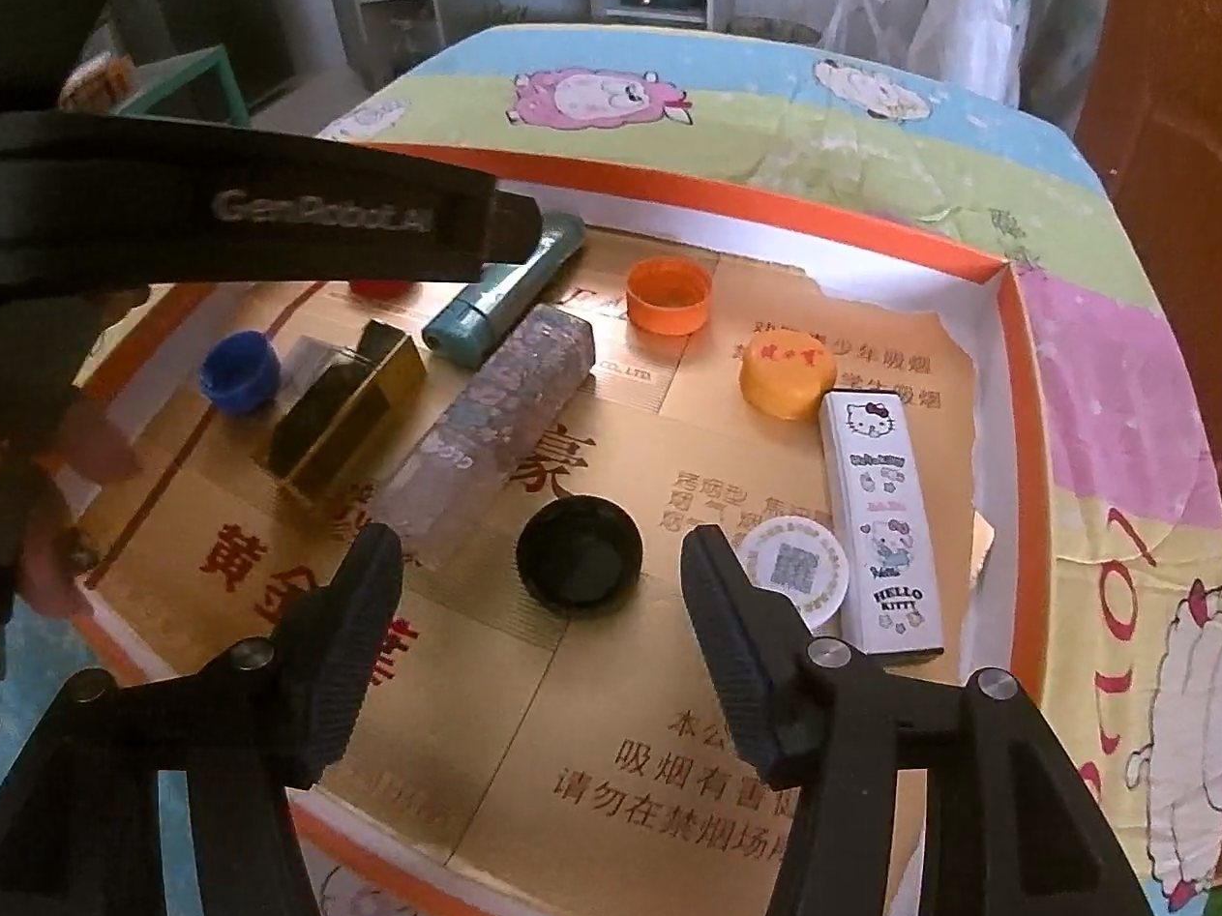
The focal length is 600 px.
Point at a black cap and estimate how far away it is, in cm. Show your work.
Position in the image: (580, 553)
Edge pixels: (516, 557), (641, 557)
Size in pixels = 641 − 516 = 125 px
Real size ≈ 3.0 cm
Distance from the camera = focal length × real size / size in pixels = 600 × 3.0 / 125 = 14.4 cm
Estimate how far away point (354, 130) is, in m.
0.35
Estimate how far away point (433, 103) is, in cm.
36.7
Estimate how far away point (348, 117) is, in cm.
37.7
